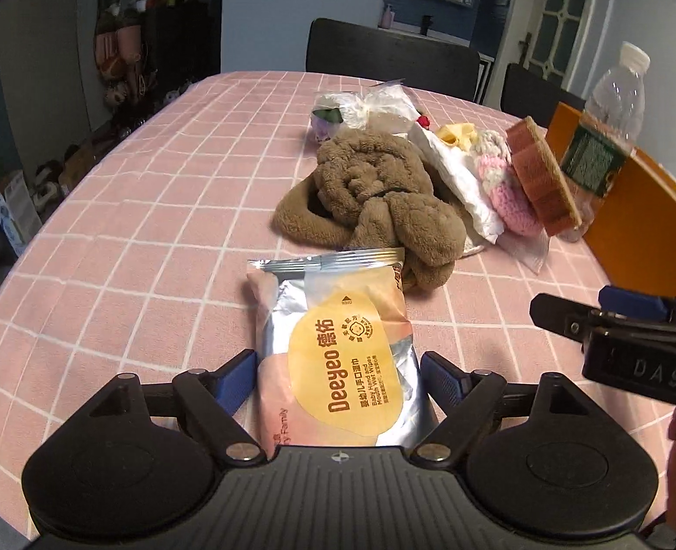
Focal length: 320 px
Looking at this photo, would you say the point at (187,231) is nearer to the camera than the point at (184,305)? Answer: no
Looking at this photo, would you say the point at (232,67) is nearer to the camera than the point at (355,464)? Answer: no
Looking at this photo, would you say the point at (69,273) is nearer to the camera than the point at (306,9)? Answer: yes
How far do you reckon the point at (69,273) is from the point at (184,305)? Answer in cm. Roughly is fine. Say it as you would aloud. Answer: eleven centimetres
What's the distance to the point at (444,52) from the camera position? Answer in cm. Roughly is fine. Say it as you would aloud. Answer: sixty-one centimetres
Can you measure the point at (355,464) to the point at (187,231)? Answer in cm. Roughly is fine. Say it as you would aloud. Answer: twenty-two centimetres
